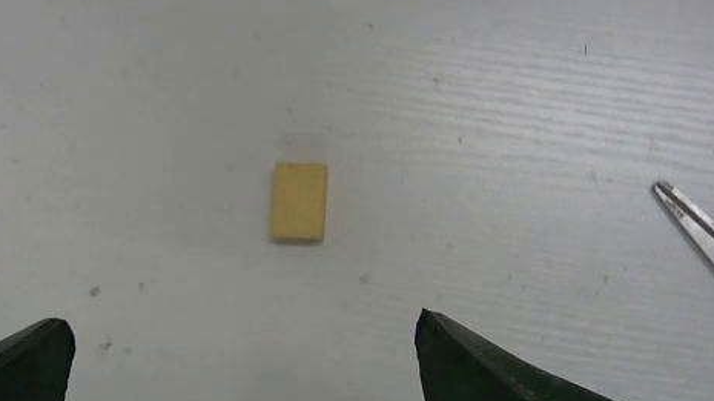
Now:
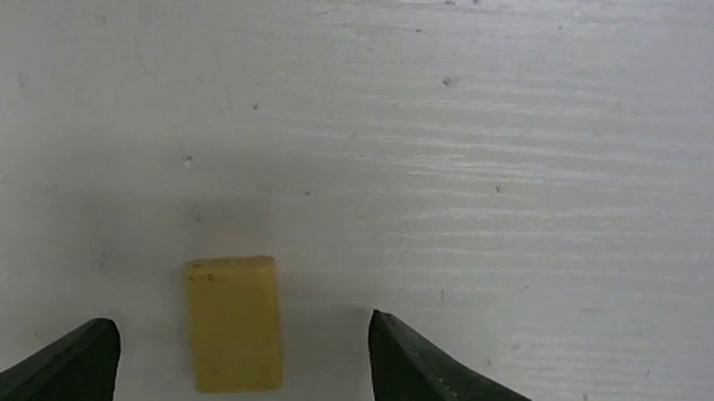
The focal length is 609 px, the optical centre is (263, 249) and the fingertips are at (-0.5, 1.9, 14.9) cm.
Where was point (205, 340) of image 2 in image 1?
[281, 202]
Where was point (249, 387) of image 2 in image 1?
[303, 237]
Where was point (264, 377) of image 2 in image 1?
[313, 228]
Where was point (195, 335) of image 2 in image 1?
[275, 199]
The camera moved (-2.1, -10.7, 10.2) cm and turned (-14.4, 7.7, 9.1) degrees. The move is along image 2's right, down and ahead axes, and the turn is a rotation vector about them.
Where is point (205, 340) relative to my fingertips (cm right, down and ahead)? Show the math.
In image 1: (281, 202)
Lens distortion: small
Corrected for the turn = (281, 202) rotated by (14.4, -7.7, -9.1) degrees = (177, 45)
Disparity in y = 45 - 340 = -295 px
Pixels from centre = 45 - 249 = -204 px
Depth = (focal length * move down - pixels from centre * move ahead) / disparity = (609 * (-10.7) - (-204) * 10.2) / (-295) = (-6516.3 - (-2080.8)) / (-295) = -4435.5 / (-295) = 15.0 cm
Right of the camera = (x - centre x) * depth / focal length = (205 - 263) * 15.0 / 609 = -1.4 cm
Down from the camera = (y - centre y) * depth / focal length = (340 - 249) * 15.0 / 609 = 2.2 cm
From the fingertips = (right, down, depth) - fingertips = (-1.4, 2.2, 15.0) - (-0.5, 1.9, 14.9) = (-0.9, 0.3, 0.1) cm
Is that point where the fingertips would close? yes
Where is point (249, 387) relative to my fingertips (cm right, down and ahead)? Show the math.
In image 1: (303, 237)
Lens distortion: small
Corrected for the turn = (303, 237) rotated by (14.4, -7.7, -9.1) degrees = (206, 80)
Disparity in y = 80 - 387 = -307 px
Pixels from centre = 80 - 249 = -169 px
Depth = (focal length * move down - pixels from centre * move ahead) / disparity = (609 * (-10.7) - (-169) * 10.2) / (-307) = (-6516.3 - (-1723.8)) / (-307) = -4792.5 / (-307) = 15.6 cm
Right of the camera = (x - centre x) * depth / focal length = (249 - 263) * 15.6 / 609 = -0.4 cm
Down from the camera = (y - centre y) * depth / focal length = (387 - 249) * 15.6 / 609 = 3.5 cm
From the fingertips = (right, down, depth) - fingertips = (-0.4, 3.5, 15.6) - (-0.5, 1.9, 14.9) = (0.1, 1.6, 0.7) cm
Is that point where the fingertips would close? maybe
